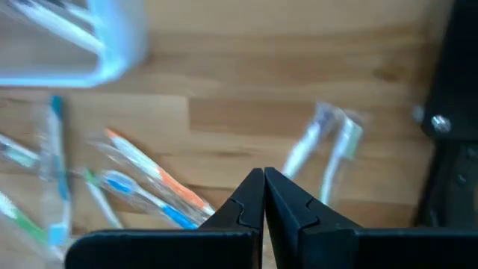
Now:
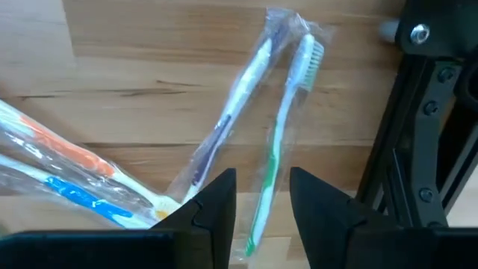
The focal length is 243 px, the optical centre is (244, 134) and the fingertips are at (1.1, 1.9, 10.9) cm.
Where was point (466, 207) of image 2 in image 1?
out of view
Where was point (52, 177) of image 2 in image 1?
[168, 206]
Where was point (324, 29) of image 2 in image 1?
[362, 116]
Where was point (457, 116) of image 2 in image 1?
out of view
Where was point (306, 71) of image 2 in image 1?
[346, 145]
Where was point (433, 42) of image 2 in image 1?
[456, 131]
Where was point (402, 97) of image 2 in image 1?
[437, 167]
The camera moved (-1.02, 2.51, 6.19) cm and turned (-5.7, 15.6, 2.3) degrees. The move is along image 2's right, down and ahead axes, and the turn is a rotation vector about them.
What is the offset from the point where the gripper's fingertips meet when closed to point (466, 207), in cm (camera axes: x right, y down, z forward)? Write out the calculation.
Same point in image 1: out of view, so can't triangulate
Estimated depth: about 21.3 cm
Right of the camera: about 19.7 cm
Down from the camera: about 6.5 cm
From the fingertips = (right, down, depth) - fingertips = (19.7, 6.5, 21.3) - (1.1, 1.9, 10.9) = (18.6, 4.6, 10.4) cm
Is that point where the fingertips would close? no
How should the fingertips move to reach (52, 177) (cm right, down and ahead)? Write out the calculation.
Same point in image 1: (168, 206)
Lens distortion: small
With the camera's turn undone = (168, 206) rotated by (5.7, -15.6, -2.3) degrees = (93, 193)
Shift in x = 93 - 52 = 41 px
Pixels from centre = 93 - 244 = -151 px
Depth = (focal length * move right - pixels from centre * move ahead) / shift = (243 * (-1.02) - (-151) * 6.19) / 41 = (-247.86 - (-934.69)) / 41 = 686.83 / 41 = 16.8 cm
Right of the camera = (x - centre x) * depth / focal length = (52 - 244) * 16.8 / 243 = -13.3 cm
Down from the camera = (y - centre y) * depth / focal length = (177 - 134) * 16.8 / 243 = 3.0 cm
From the fingertips = (right, down, depth) - fingertips = (-13.3, 3.0, 16.8) - (1.1, 1.9, 10.9) = (-14.4, 1.1, 5.9) cm
Is that point where the fingertips would close? no
